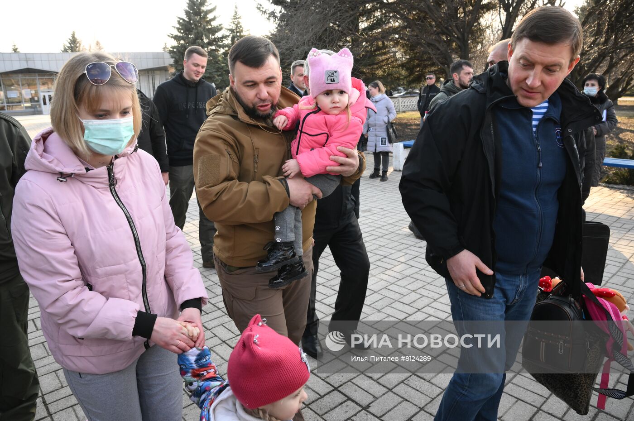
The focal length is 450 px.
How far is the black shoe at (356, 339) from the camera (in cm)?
371.7
